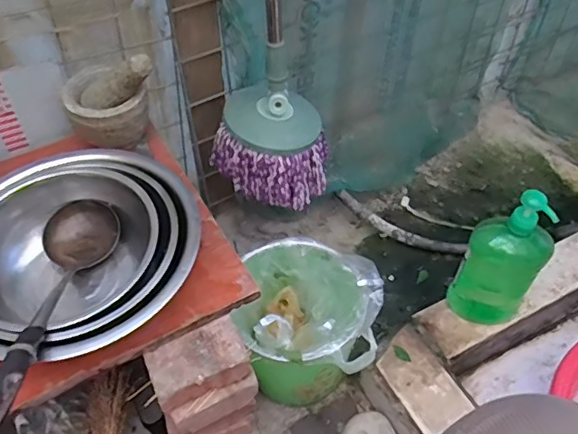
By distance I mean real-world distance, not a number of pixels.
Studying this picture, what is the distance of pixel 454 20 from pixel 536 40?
0.308 m

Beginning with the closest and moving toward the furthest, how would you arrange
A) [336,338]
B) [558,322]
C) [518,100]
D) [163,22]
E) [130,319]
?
[130,319] < [336,338] < [163,22] < [558,322] < [518,100]

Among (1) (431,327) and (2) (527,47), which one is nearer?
(1) (431,327)

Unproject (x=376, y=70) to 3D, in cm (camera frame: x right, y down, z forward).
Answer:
(17.4, -29.1, 109.1)

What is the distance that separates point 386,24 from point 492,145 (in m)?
0.477

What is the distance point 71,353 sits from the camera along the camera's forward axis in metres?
0.552

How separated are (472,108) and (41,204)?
1.072 meters

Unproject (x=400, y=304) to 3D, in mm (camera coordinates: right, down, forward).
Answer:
(211, 165, 1035)

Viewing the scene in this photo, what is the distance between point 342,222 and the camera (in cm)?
118.6

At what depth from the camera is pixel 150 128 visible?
0.856m

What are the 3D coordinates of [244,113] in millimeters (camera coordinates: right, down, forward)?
(-71, -165, 872)

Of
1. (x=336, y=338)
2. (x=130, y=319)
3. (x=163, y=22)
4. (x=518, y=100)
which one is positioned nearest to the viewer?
(x=130, y=319)

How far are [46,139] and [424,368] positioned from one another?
0.675 meters

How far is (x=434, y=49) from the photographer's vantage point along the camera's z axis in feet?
3.769

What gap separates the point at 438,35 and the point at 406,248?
443 mm

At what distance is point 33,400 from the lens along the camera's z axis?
577mm

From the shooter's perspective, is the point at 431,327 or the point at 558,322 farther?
the point at 558,322

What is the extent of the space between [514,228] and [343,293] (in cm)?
26.1

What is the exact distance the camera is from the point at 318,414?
2.942 feet

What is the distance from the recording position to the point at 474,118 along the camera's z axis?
1.382 meters

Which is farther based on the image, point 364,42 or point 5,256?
point 364,42

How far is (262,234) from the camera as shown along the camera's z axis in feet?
3.803

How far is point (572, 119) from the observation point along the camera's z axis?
1.467 m
